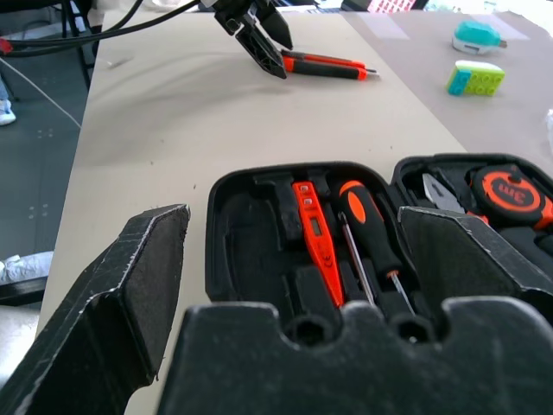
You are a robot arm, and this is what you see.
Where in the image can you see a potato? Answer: Can't see any potato.
Camera-to-point at 468,351 range, in mm? No need to be exact. Answer: 44 millimetres.
Give me the depth of the black-and-orange screwdriver at pixel 367,220. (Unit: mm) No need to be exact. Answer: 251 millimetres.
Any slim orange screwdriver in view? (yes/no) Answer: Yes.
Estimate the true distance between the point at 265,205 and the point at 94,272. (Unit: mm) No need to be exact. Answer: 211 millimetres.
